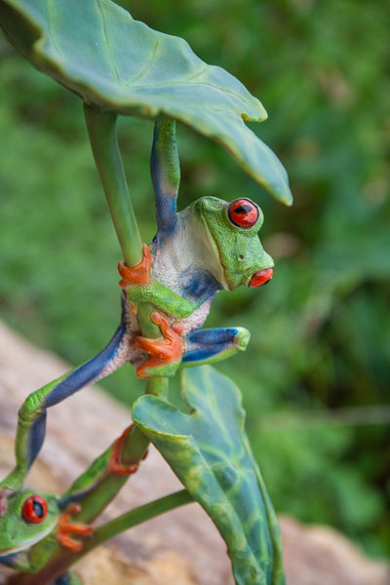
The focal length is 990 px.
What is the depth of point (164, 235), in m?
0.507
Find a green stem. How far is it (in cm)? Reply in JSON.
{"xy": [113, 181], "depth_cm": 46.5}
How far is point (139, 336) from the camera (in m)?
0.519
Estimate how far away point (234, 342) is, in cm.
51.7
